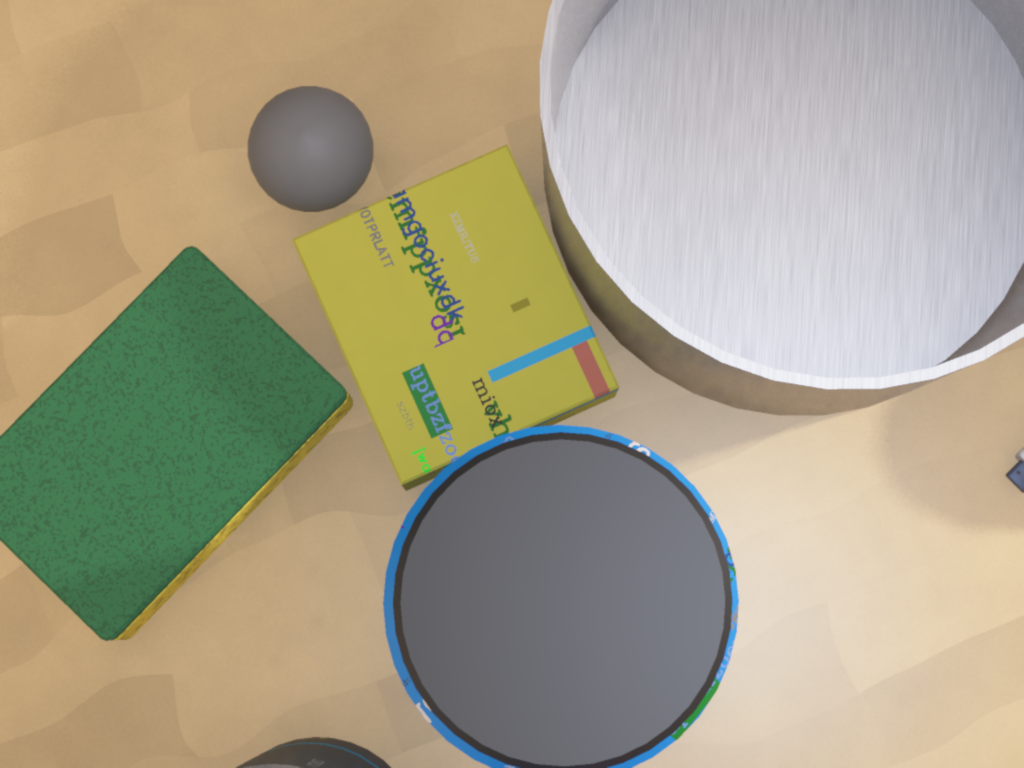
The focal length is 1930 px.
Q: Compared with the ball located at (310, 149), is the jar located at (561, 601) closer to the camera? (Y/N)
A: Y
Q: Depth reading at the spot at (247, 406)? No need to be exact. Reply in plain English.
A: Looks like 0.59 metres.
Q: Looking at this photo, what's the depth of the box located at (455, 315)? No need to be exact. Reply in plain English.
A: Roughly 0.60 metres from the viewpoint.
